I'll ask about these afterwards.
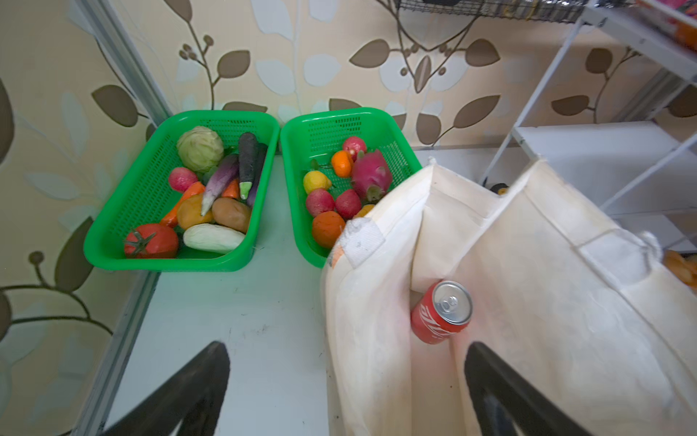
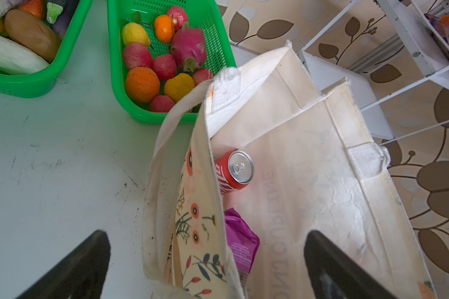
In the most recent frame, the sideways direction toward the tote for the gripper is right.
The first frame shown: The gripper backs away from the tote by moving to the left.
